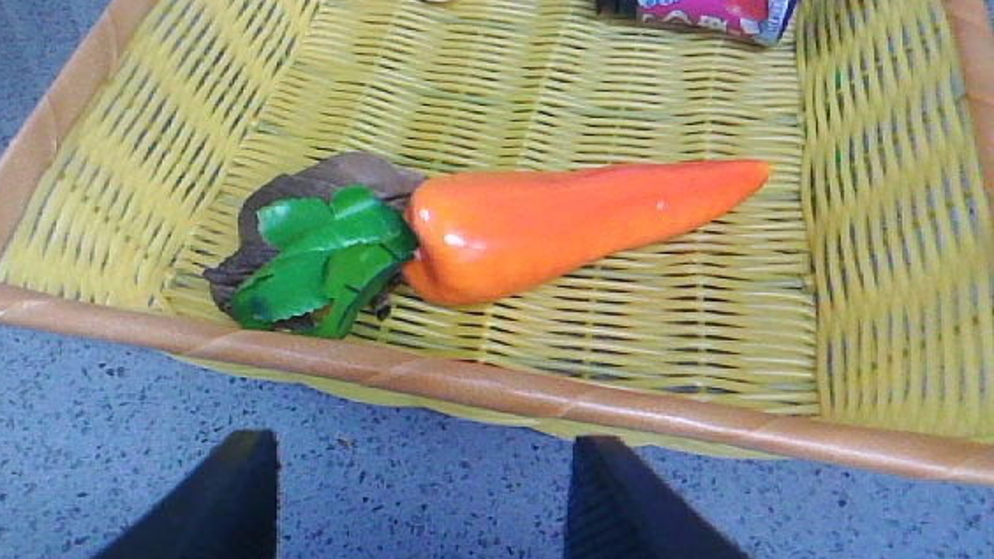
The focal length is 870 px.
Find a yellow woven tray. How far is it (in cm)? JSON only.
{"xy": [820, 323], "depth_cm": 28.2}
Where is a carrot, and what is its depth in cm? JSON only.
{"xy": [497, 235], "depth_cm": 26.5}
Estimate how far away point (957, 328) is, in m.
0.234
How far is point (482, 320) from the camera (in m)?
0.283
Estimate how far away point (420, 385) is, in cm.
20.4
